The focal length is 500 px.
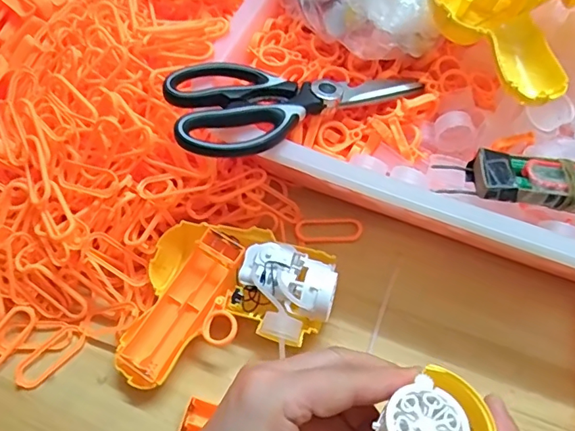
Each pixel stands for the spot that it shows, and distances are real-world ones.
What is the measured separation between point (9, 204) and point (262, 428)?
26.1 centimetres

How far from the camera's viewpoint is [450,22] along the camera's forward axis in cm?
34.2

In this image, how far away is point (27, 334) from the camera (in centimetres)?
36.8

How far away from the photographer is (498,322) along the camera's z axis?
0.361m

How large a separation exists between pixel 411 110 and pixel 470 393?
0.211 meters

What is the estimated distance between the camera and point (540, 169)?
12.29 inches

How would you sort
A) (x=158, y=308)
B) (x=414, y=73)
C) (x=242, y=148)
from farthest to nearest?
(x=414, y=73), (x=158, y=308), (x=242, y=148)

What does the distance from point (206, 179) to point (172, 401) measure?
158 millimetres

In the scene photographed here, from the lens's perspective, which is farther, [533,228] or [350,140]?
[350,140]

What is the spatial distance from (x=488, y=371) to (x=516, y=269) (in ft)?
0.262

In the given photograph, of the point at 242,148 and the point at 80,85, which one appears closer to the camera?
the point at 242,148

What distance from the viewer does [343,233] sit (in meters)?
0.401

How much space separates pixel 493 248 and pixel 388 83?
14.8 centimetres

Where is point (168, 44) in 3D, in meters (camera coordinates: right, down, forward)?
(-0.089, -0.127, 0.369)

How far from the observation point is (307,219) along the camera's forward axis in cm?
40.6

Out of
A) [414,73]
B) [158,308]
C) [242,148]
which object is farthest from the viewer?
[414,73]

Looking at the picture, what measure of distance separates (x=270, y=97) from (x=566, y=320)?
0.262 meters

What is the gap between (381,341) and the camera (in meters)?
0.356

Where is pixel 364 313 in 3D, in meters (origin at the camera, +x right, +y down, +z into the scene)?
(0.057, 0.072, 0.368)

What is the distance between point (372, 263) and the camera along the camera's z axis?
38.6 centimetres

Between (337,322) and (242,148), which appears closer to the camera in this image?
(242,148)

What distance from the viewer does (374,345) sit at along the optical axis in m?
0.354

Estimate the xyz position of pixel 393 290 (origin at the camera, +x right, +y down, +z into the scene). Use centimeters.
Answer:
(7.9, 5.6, 37.2)
